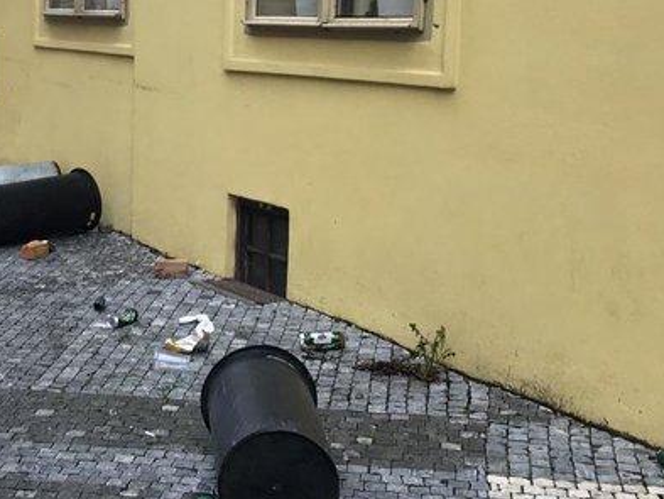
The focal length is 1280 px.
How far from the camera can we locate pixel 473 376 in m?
5.09

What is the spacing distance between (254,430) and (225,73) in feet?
9.83

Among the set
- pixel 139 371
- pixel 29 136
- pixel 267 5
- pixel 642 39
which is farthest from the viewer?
pixel 29 136

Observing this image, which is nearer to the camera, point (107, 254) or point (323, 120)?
point (323, 120)

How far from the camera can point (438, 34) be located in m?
5.07

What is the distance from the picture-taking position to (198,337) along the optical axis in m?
5.44

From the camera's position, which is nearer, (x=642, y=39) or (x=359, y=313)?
(x=642, y=39)

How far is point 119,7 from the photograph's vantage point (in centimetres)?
725

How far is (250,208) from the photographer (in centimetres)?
636

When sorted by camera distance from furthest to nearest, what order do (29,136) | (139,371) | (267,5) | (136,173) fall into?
1. (29,136)
2. (136,173)
3. (267,5)
4. (139,371)

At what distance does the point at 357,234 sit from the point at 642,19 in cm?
171

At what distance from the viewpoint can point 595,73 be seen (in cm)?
446

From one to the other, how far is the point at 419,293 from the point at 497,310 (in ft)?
1.44

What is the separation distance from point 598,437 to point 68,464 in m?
1.80

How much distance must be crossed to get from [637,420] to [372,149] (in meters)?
1.61

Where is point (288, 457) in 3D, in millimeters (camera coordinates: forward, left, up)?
(3579, 125, -573)

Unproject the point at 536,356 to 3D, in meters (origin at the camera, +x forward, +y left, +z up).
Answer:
(4.83, -0.73, -0.38)

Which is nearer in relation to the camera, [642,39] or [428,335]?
[642,39]

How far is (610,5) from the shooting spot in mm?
4395

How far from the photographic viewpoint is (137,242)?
7.19 m

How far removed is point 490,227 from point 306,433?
1558 mm

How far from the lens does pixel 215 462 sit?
408 cm

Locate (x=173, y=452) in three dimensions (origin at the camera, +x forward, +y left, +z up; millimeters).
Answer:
(4282, 531, -679)
